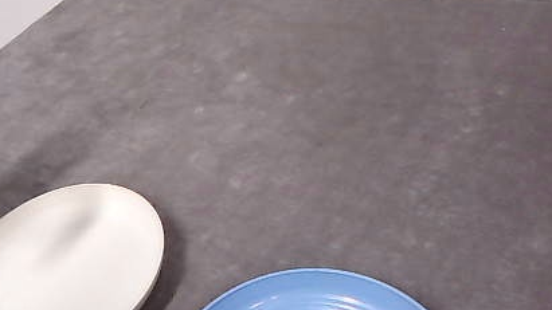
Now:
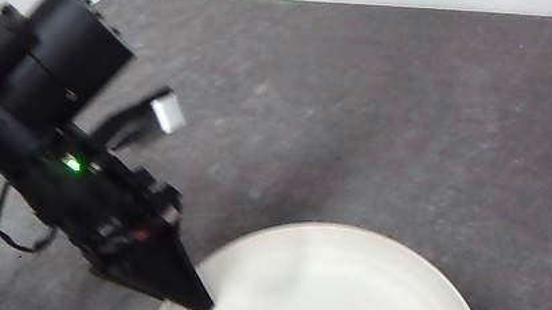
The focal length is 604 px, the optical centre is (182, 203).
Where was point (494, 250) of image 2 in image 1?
[478, 235]
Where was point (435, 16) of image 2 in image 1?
[417, 1]
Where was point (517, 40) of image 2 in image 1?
[500, 23]
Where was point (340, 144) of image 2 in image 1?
[321, 130]
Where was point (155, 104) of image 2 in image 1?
moved
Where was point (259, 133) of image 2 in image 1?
[239, 121]
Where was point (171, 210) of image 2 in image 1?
moved
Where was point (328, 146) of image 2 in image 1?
[309, 133]
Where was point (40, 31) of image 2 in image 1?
moved
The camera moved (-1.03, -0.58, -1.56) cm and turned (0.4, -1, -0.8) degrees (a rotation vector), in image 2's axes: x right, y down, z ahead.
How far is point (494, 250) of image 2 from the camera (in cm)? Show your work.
Same point in image 1: (478, 235)
Lens distortion: small
Without the rotation = (478, 235) rotated by (-0.4, 1, 0.8) degrees = (491, 244)
Shift in y = 244 − 250 = -6 px, too small to triangulate
Depth ≈ 47.4 cm
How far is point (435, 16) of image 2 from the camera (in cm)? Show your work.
Same point in image 1: (417, 1)
Lens distortion: small
Without the rotation = (417, 1) rotated by (-0.4, 1, 0.8) degrees = (431, 8)
Shift in y = 8 − 16 = -8 px, too small to triangulate
Depth ≈ 72.9 cm
